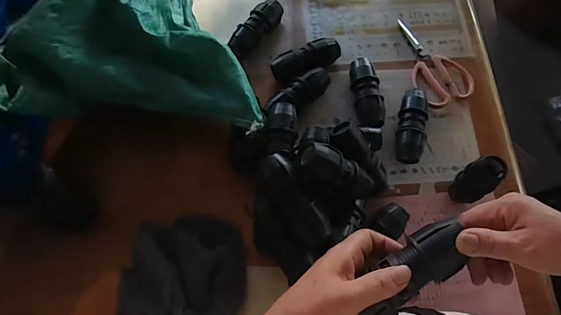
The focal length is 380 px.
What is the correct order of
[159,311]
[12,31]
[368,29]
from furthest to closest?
[368,29], [12,31], [159,311]

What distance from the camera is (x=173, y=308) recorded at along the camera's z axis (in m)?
0.477

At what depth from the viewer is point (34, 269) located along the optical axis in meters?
0.555

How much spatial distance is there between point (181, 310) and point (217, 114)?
0.260m

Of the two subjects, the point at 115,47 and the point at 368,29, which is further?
the point at 368,29

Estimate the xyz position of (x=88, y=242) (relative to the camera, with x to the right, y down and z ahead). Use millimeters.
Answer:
(-269, 122, 572)

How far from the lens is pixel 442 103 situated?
0.601m

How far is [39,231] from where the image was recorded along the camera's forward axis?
562mm

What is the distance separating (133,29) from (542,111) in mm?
1597

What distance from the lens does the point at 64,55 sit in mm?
525

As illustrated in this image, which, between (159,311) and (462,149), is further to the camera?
(462,149)

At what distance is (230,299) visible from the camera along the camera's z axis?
0.496 metres

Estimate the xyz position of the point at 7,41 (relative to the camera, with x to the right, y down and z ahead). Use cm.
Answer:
(-34.0, -14.6, 53.0)

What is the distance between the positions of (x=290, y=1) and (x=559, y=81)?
1346mm

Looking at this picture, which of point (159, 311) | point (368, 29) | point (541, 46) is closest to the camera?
point (159, 311)

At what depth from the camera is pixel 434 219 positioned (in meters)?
0.540

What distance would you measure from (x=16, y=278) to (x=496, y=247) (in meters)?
0.592

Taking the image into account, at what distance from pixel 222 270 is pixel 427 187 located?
1.055 feet

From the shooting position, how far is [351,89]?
0.616m

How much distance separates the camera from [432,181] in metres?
0.558

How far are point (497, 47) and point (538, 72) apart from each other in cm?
21.3

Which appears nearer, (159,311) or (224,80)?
(159,311)

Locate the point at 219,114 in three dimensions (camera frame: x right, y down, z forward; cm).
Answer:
(-8.1, -5.9, 54.5)
